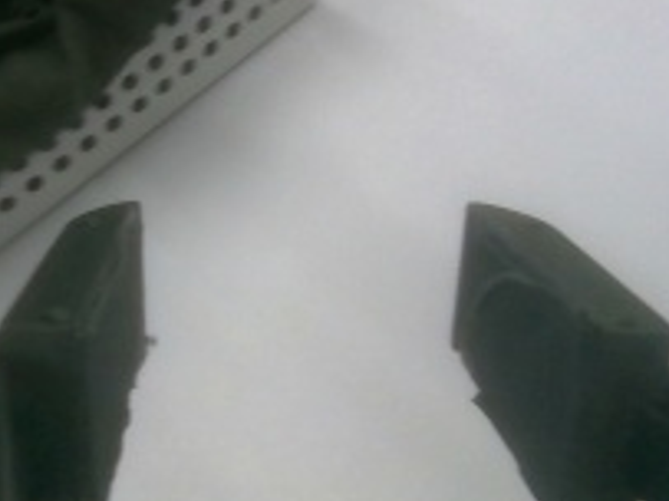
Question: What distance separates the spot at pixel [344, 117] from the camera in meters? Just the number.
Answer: 0.333

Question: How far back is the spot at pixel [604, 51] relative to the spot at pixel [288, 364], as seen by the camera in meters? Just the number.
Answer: 0.068

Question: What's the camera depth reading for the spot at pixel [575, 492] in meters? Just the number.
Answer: 0.079

